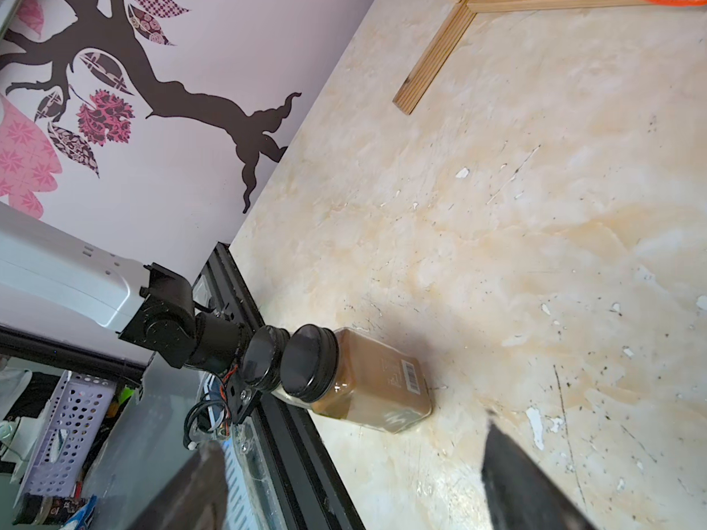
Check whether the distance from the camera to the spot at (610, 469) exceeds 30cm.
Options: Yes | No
No

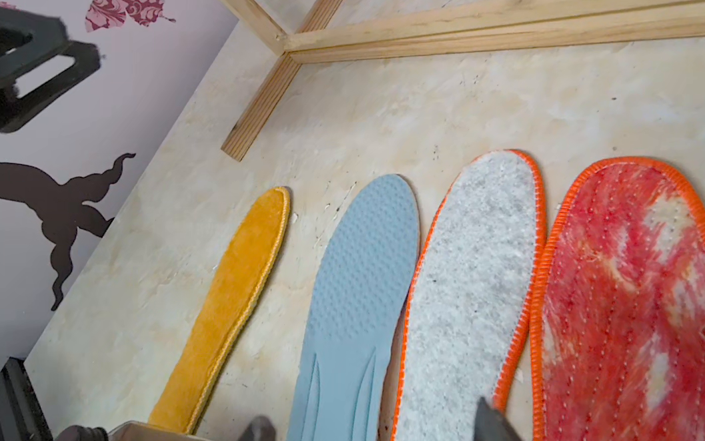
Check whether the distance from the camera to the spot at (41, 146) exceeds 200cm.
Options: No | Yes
No

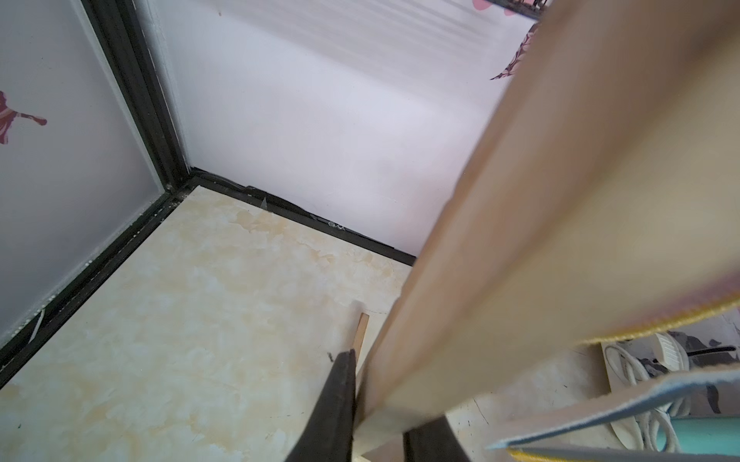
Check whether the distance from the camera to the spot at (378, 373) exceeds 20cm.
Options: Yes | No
No

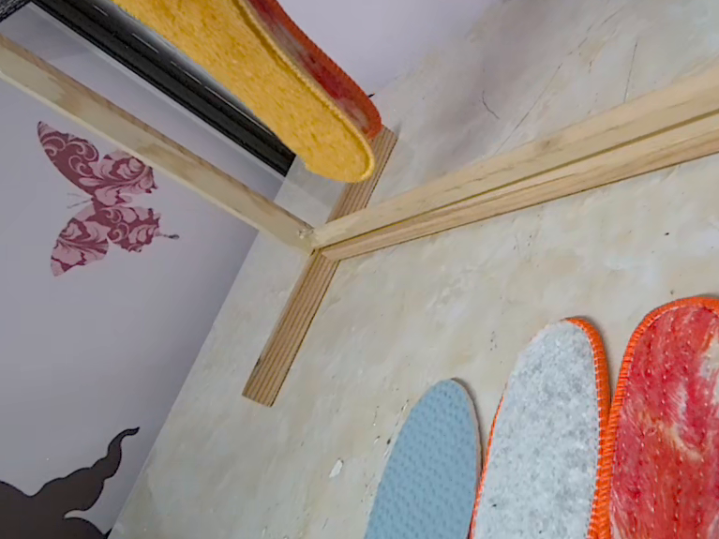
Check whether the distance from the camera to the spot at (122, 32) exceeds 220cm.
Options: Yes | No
No

